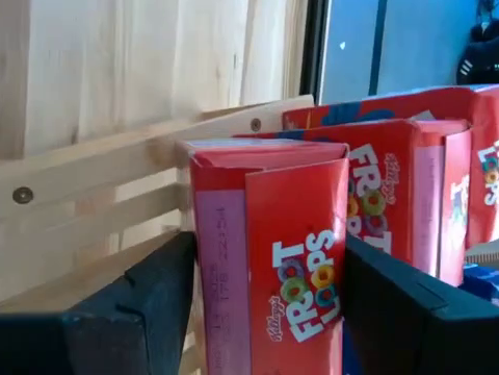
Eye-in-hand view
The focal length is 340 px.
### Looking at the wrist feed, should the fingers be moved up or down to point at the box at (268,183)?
Up, in the camera frame.

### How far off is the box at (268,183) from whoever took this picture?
Roughly 8.3 cm.

